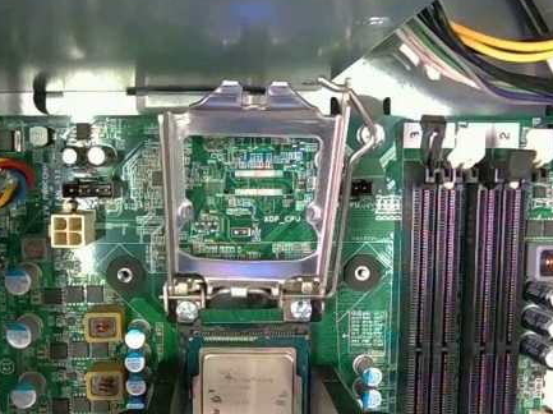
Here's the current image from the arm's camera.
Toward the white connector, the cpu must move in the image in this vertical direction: up.
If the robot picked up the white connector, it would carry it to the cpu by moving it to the right in the frame.
